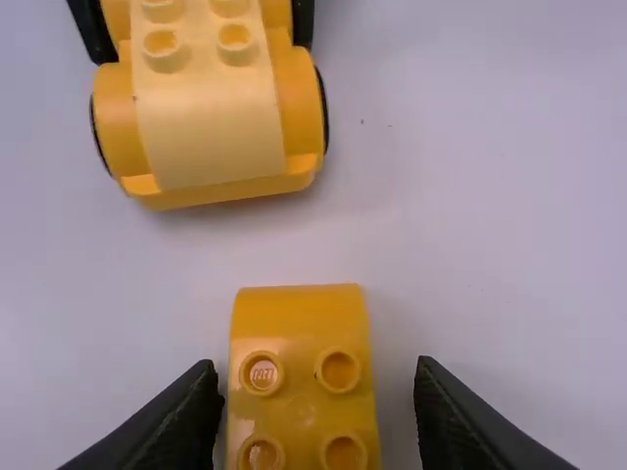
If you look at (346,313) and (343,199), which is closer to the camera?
(346,313)

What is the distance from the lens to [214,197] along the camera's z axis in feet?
0.337

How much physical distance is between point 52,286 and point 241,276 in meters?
0.055

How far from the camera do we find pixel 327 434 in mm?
77

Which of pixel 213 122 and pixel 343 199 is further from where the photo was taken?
pixel 343 199

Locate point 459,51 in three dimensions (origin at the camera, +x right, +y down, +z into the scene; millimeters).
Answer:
(54, -70, 142)

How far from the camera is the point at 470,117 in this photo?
0.132m

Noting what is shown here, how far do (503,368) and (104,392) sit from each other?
0.348 ft

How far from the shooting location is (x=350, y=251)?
114 mm

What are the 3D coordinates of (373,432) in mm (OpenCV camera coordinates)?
(12, 39, 78)

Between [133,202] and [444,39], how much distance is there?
0.414ft

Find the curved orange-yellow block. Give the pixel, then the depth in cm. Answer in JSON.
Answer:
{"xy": [302, 393], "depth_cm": 7.9}

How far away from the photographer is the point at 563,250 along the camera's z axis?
115 mm

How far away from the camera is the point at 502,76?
0.138 m

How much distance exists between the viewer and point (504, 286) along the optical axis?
0.363 ft

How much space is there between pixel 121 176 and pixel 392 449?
96mm

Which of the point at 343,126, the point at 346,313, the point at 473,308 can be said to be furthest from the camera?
the point at 343,126

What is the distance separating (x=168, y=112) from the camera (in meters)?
0.086
